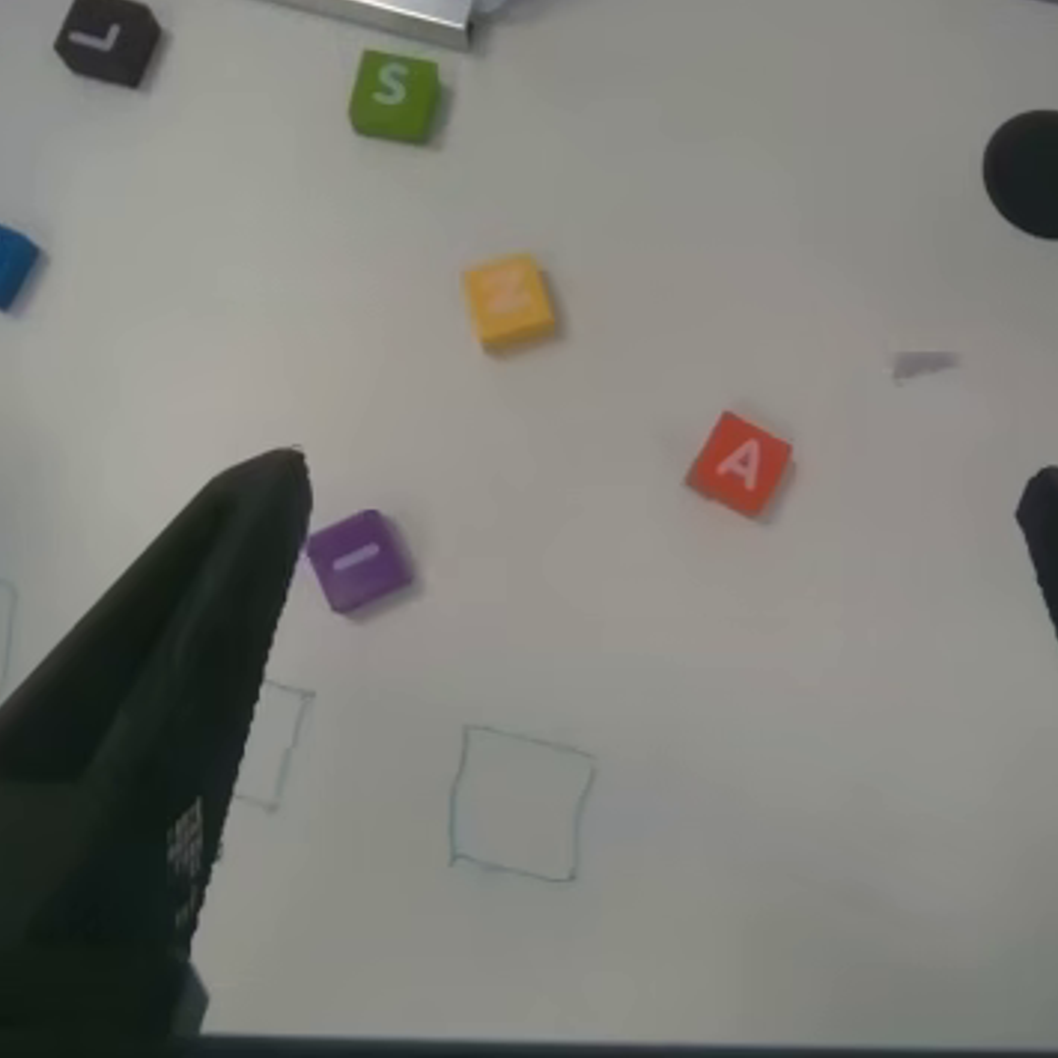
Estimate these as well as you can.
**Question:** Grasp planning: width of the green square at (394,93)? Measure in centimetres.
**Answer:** 3.3

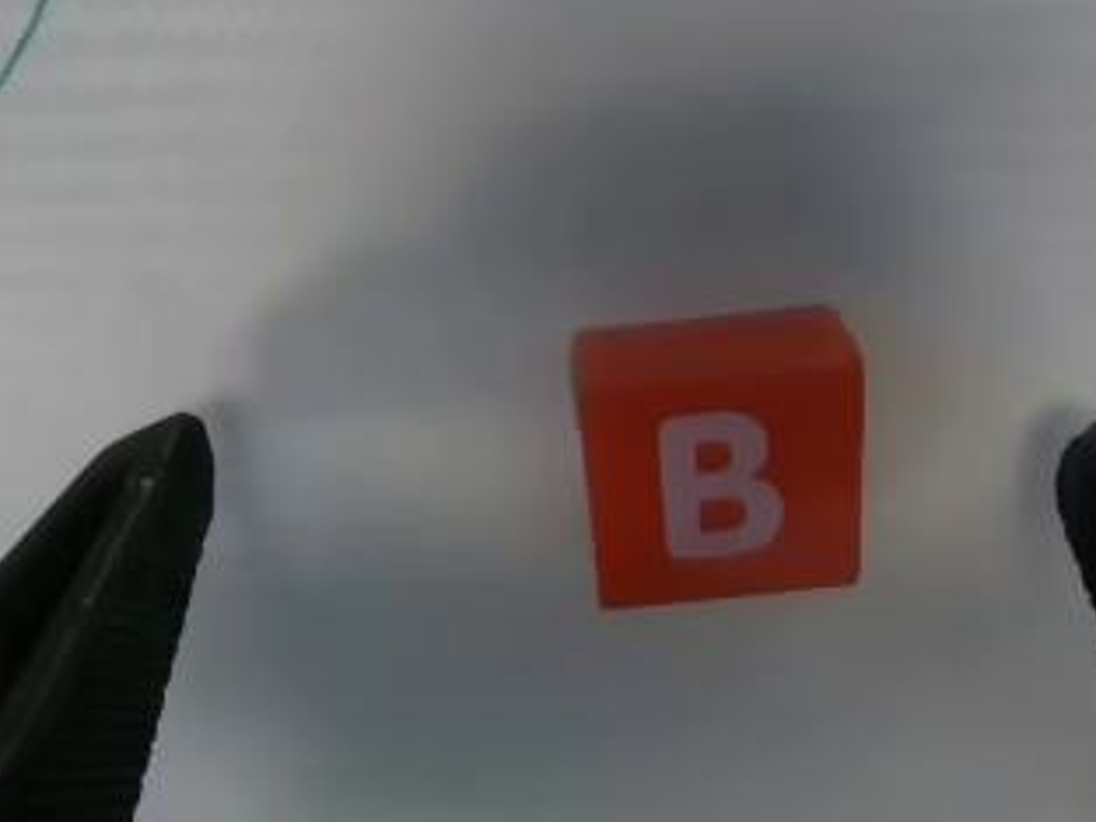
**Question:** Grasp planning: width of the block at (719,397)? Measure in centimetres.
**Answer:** 2.9

